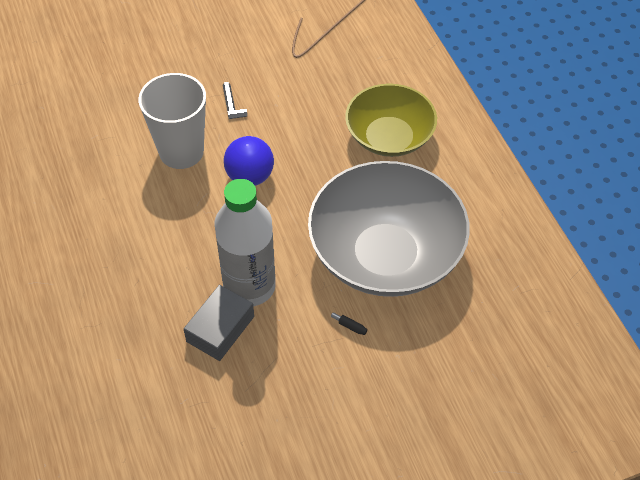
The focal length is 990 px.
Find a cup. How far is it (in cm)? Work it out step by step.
Location: (175, 104)
Endpoints: (172, 73), (172, 167)
Span in pixels = 167 - 73 = 94 px
Actual span: about 10.7 cm
Depth = focal length * actual span / span in pixels = 990 * 10.7 / 94 = 112.7 cm
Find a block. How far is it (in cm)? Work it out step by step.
Location: (219, 322)
Endpoints: (198, 348), (239, 296)
Span in pixels = sqrt((239 - 198)^2 + (348 - 296)^2) = 66 px
Actual span: about 6.7 cm
Depth = focal length * actual span / span in pixels = 990 * 6.7 / 66 = 100.5 cm
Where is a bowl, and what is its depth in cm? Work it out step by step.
Location: (391, 119)
Endpoints: (346, 120), (436, 120)
Span in pixels = 436 - 346 = 90 px
Actual span: about 10.5 cm
Depth = focal length * actual span / span in pixels = 990 * 10.5 / 90 = 115.5 cm
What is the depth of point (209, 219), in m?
1.11
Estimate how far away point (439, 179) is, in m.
1.08
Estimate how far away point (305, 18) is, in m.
1.29
